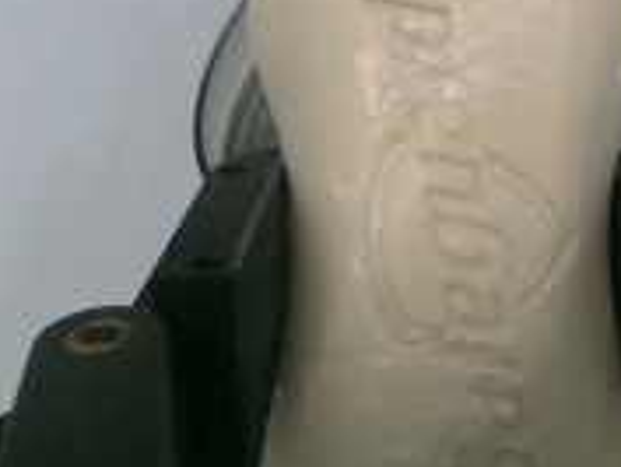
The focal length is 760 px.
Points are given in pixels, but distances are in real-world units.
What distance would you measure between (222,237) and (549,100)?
0.133ft

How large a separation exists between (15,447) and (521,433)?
0.05 meters

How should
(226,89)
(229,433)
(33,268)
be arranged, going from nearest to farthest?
(229,433), (226,89), (33,268)

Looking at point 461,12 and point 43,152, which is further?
point 43,152

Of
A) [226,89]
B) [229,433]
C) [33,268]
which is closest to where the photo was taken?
[229,433]

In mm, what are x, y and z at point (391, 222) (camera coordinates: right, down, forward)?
(10, -1, 89)

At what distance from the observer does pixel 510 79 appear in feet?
0.28

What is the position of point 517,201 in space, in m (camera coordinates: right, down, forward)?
(0.024, -0.004, 0.087)

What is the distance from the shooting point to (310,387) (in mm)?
93

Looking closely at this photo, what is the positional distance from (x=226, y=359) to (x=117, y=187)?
6.84 inches

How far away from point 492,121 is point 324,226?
2.4 centimetres

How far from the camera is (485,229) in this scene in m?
0.09

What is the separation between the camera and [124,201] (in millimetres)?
242

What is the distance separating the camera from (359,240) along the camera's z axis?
0.09 m

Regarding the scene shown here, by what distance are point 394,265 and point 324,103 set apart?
0.02 m

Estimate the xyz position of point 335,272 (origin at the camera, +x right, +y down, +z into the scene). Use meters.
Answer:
(0.003, 0.005, 0.092)

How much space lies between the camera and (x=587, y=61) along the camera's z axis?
0.09 meters

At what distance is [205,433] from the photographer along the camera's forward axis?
0.268 feet

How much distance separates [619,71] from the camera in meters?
0.09

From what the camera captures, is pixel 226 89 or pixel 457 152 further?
pixel 226 89

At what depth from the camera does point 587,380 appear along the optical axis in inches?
3.44

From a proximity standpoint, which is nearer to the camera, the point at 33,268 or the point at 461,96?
the point at 461,96
